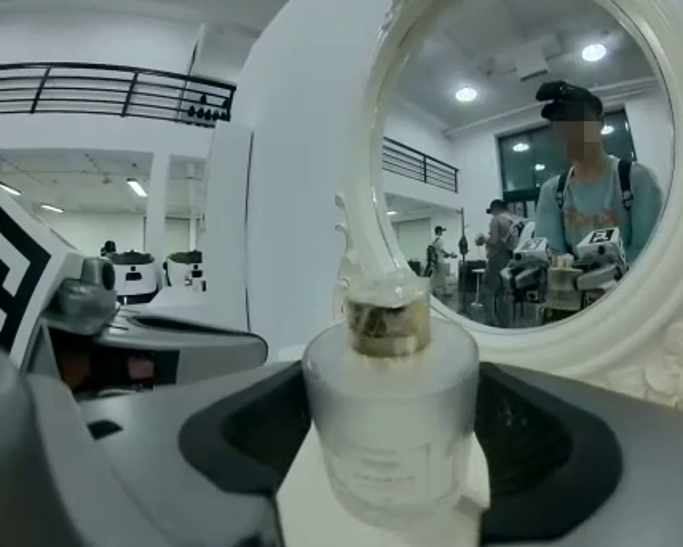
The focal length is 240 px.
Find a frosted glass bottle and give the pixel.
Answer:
(390,423)

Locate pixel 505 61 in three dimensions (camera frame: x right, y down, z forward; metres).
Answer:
(0.213, -0.290, 0.205)

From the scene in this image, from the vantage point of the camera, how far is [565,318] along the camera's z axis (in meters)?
0.189

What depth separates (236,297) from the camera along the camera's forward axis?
1.554 m

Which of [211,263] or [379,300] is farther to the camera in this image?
[211,263]

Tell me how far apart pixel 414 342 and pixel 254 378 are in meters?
0.054

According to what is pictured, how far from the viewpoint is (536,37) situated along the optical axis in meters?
0.157

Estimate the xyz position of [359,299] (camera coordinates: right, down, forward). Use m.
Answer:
(0.006, 0.008, 0.076)

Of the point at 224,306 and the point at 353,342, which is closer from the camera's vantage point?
the point at 353,342

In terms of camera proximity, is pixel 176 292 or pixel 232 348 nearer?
pixel 232 348

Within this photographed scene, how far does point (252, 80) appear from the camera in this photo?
173.5cm

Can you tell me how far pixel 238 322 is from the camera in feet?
5.185

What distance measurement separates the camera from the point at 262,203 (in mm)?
1171

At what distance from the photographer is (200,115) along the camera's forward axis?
3.363 meters

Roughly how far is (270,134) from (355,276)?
3.250 feet

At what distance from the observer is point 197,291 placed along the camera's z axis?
1824 mm

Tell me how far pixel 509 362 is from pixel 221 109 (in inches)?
185.55
